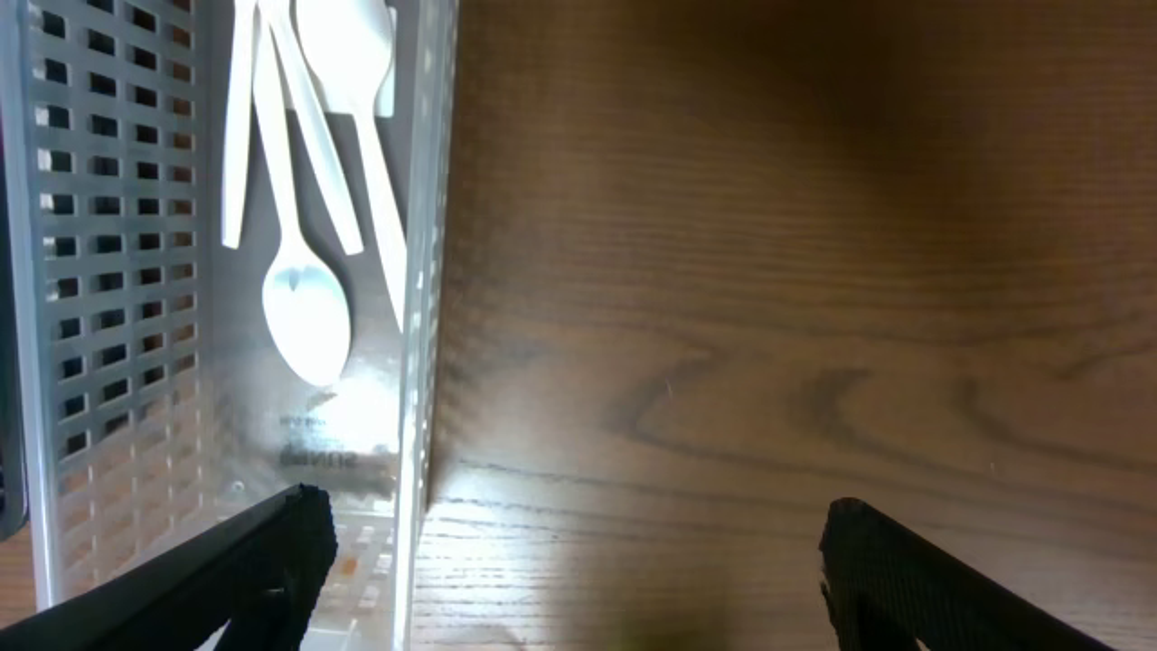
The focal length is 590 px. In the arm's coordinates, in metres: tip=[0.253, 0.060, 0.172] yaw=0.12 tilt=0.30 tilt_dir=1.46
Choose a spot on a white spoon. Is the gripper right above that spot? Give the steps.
White spoon: at (302, 297)
Going straight down, the gripper lands at: (548, 341)
Gap right in the picture ≈ -0.110 m
Gap up in the picture ≈ 0.021 m
Picture right, in the arm's axes = (cos(yaw), sin(yaw)) = (cos(0.12), sin(0.12)) = (0.993, 0.120)
Picture up, in the arm's axes = (-sin(yaw), cos(yaw)) = (-0.120, 0.993)
Move = gap right × picture right + gap up × picture up = -0.110 × (0.993, 0.120) + 0.021 × (-0.120, 0.993) = (-0.112, 0.008) m
New position = tip + move = (0.253, 0.060) + (-0.112, 0.008) = (0.141, 0.068) m
Distance to move = √((-0.112)² + 0.008²) = 0.112 m
Lined up (within 0.02 m)? 0.112 ≥ 0.02, so no
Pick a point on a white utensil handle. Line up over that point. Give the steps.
White utensil handle: at (384, 205)
Going straight down, the gripper lands at: (548, 341)
Gap right in the picture ≈ -0.072 m
Gap up in the picture ≈ 0.062 m
Picture right, in the arm's axes = (cos(yaw), sin(yaw)) = (cos(0.12), sin(0.12)) = (0.993, 0.120)
Picture up, in the arm's axes = (-sin(yaw), cos(yaw)) = (-0.120, 0.993)
Move = gap right × picture right + gap up × picture up = -0.072 × (0.993, 0.120) + 0.062 × (-0.120, 0.993) = (-0.079, 0.053) m
New position = tip + move = (0.253, 0.060) + (-0.079, 0.053) = (0.174, 0.113) m
Distance to move = √((-0.079)² + 0.053²) = 0.095 m
Lined up before moving (within 0.02 m)? 0.095 ≥ 0.02, so no
